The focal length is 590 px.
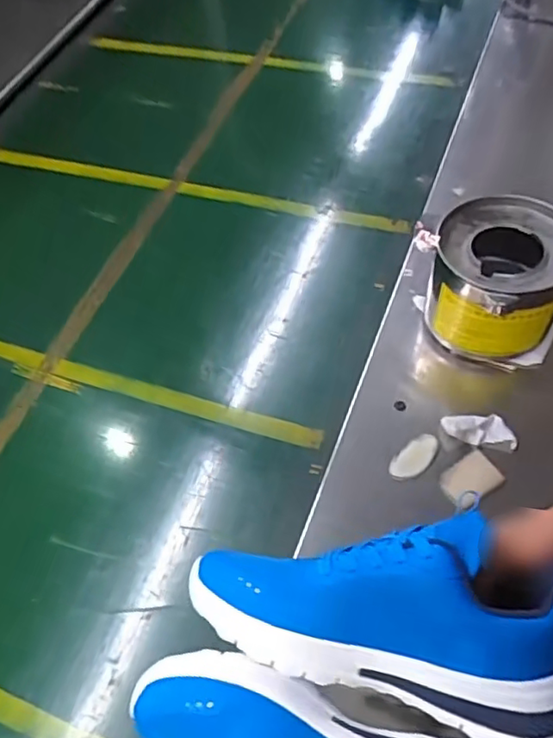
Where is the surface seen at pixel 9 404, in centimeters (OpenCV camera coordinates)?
(-32.2, 4.4, 70.0)

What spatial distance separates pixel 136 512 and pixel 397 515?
0.27 meters

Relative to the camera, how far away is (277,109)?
1172 mm

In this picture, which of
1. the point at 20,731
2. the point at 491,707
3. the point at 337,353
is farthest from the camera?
the point at 337,353

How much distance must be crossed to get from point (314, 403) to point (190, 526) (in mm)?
195

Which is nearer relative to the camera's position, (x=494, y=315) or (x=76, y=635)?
(x=76, y=635)

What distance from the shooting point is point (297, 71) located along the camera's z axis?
108.8 centimetres

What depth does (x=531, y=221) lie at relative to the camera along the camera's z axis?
2.124 feet

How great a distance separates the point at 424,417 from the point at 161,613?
335 mm

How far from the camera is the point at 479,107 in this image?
1267 millimetres

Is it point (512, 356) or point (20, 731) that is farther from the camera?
point (512, 356)

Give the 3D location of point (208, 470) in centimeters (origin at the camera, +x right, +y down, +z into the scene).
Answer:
(-7.5, 11.2, 64.0)

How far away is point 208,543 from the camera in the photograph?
58.9cm

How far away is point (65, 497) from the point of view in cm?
62.6

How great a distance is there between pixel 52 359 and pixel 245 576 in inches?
18.18

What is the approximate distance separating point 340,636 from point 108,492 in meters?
0.34

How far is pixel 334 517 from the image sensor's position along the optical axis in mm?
575

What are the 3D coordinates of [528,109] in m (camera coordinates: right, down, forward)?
(0.518, -0.529, 1.294)

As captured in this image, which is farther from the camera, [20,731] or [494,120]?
[494,120]

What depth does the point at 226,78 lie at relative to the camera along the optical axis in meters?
1.17

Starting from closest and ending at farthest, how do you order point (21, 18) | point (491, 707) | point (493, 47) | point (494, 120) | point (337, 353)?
1. point (491, 707)
2. point (337, 353)
3. point (493, 47)
4. point (494, 120)
5. point (21, 18)

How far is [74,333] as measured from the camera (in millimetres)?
760

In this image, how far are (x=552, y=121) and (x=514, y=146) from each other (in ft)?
0.27
